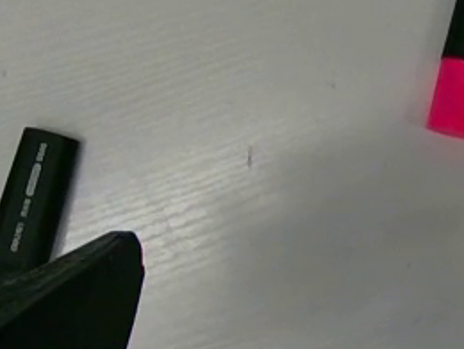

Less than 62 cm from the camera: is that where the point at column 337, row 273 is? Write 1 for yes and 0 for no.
1
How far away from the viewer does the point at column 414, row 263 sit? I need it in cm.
31.3 cm
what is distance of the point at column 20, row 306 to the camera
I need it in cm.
10.8 cm
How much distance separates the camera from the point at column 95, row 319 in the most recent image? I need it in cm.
13.3 cm
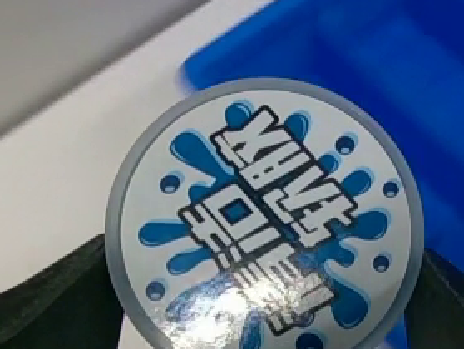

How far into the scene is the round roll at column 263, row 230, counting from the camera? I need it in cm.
12.7 cm
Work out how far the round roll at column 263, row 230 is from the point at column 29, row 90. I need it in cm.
34.0 cm
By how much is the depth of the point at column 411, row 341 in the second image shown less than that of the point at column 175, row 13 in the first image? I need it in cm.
19.0 cm
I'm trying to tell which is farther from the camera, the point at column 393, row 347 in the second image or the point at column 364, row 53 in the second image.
the point at column 364, row 53 in the second image
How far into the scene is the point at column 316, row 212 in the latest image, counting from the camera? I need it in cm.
12.7 cm
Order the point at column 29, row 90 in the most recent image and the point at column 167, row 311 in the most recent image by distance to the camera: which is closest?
the point at column 167, row 311 in the most recent image
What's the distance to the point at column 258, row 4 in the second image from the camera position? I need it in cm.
46.7 cm
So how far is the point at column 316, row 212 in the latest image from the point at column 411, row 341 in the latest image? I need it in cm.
3.7 cm
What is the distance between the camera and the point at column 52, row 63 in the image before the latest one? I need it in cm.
33.1 cm
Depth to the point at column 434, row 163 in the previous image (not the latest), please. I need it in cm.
31.3 cm
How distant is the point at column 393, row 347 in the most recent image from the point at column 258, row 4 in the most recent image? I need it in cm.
25.7 cm
